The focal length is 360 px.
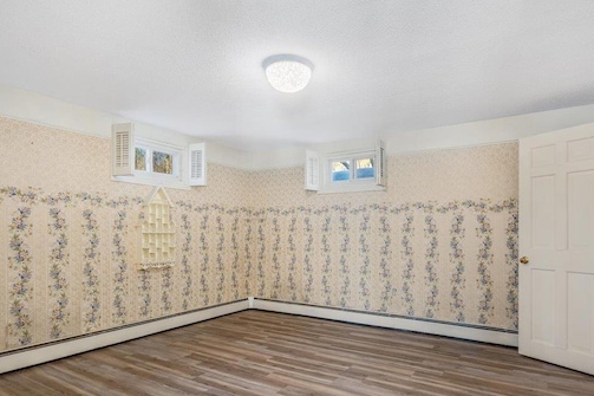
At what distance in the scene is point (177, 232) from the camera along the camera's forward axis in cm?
482

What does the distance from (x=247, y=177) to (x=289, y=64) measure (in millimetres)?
3458

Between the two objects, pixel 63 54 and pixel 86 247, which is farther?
pixel 86 247

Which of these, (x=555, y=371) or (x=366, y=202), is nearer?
(x=555, y=371)

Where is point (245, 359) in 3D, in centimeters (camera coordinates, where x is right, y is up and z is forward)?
(-50, -157, 342)

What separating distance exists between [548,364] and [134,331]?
14.3ft

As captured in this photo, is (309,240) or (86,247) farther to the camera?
(309,240)

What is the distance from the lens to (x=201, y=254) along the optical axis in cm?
512

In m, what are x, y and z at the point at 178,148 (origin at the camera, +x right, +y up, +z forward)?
(-1.55, 0.65, 4.96)

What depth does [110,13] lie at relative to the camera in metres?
2.27

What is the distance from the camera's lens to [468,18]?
2.11 meters

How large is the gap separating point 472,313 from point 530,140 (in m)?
1.98

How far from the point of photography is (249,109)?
3880mm

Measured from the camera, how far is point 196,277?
5037mm

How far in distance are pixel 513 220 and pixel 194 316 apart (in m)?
4.19

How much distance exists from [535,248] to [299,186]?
10.7 feet

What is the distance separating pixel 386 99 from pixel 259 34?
1.55m

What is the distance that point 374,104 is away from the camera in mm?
3618

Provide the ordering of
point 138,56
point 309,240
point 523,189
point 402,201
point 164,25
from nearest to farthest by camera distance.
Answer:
point 164,25 < point 138,56 < point 523,189 < point 402,201 < point 309,240

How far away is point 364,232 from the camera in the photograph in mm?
4789

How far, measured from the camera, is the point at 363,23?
2222 mm

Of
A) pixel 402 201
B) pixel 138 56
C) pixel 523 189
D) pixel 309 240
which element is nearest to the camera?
pixel 138 56

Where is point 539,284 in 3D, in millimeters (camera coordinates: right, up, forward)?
(2313, -823, 3179)
